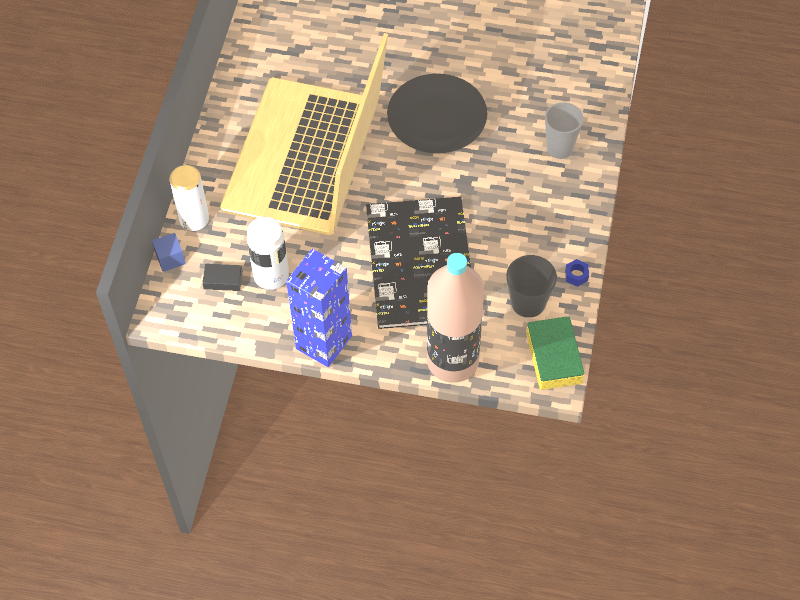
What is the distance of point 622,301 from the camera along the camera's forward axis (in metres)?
3.624

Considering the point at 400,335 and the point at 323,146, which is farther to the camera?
the point at 323,146

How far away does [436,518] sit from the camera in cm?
334.6

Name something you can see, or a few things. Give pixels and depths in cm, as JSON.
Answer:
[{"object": "book", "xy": [411, 254], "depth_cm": 266.1}, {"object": "cube", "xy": [168, 252], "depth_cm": 263.4}]

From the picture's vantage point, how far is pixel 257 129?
2.805 metres

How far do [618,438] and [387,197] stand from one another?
1.003 meters

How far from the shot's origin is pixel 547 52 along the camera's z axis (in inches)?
114.41

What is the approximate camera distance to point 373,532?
10.928 ft

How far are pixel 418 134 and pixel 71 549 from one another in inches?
48.93

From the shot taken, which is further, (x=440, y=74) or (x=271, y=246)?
(x=440, y=74)

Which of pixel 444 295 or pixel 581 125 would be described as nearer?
pixel 444 295

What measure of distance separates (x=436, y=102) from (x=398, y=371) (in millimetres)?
570

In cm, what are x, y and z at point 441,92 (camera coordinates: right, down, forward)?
(7.8, -38.8, 285.1)

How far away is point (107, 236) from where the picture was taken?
373.4 centimetres

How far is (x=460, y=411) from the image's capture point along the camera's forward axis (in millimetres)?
3479

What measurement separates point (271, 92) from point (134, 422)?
98.5cm

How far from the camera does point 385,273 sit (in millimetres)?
2642

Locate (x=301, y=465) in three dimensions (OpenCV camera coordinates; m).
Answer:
(-0.221, 0.371, 3.415)
